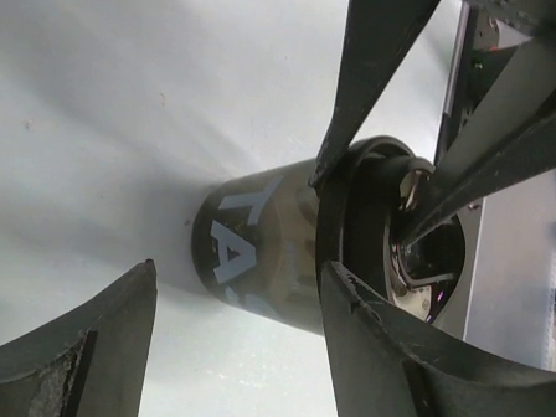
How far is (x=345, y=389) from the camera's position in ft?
0.386

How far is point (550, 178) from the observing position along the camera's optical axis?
32.75 inches

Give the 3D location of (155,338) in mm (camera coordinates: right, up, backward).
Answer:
(-57, -60, -219)

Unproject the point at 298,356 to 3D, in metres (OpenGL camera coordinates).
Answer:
(0.012, -0.092, -0.300)

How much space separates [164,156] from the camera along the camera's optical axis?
0.227 meters

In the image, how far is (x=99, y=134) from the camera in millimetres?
201

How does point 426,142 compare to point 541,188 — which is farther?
point 541,188

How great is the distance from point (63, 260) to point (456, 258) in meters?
0.163

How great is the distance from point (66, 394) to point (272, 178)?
153 millimetres

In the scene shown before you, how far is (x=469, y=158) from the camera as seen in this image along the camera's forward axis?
5.94 inches

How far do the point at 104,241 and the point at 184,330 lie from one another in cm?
6.2

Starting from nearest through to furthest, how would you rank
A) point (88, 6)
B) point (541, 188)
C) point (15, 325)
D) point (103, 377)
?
point (103, 377) < point (15, 325) < point (88, 6) < point (541, 188)

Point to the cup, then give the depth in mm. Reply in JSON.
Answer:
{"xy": [250, 246], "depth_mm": 206}

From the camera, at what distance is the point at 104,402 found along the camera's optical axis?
0.092 metres

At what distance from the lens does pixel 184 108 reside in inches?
9.31

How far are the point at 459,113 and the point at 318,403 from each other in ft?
1.049

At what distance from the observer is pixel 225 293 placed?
231 millimetres

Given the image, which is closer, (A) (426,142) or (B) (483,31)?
(A) (426,142)
